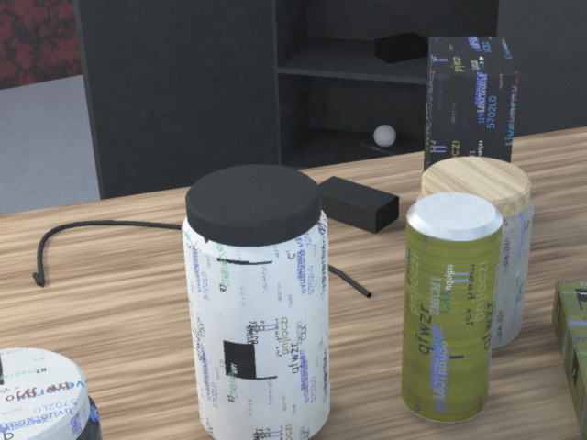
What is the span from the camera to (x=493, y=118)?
0.690 meters

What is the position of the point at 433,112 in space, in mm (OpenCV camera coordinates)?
(103, -79, 692)

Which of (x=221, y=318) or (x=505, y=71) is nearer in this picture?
(x=221, y=318)

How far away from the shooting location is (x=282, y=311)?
1.641 ft

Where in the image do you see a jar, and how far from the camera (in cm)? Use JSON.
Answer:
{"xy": [259, 302], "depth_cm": 49.4}

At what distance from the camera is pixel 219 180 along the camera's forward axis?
0.522 m

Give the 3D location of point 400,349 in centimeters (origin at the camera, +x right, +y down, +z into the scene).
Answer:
(7.2, 8.8, 63.6)

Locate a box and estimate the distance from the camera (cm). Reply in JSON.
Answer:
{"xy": [358, 204], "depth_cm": 77.8}

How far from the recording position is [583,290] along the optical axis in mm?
636

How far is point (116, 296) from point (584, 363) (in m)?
0.340

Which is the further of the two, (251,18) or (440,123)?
(251,18)

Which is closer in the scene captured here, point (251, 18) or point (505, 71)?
point (505, 71)

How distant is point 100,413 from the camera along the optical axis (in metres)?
0.586

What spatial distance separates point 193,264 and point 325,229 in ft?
0.241

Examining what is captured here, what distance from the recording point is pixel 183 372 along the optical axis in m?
0.620

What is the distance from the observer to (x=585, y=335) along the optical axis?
0.591 meters

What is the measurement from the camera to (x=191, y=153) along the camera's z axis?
1490 millimetres

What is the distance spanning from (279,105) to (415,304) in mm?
1090

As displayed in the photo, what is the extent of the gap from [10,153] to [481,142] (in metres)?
2.157
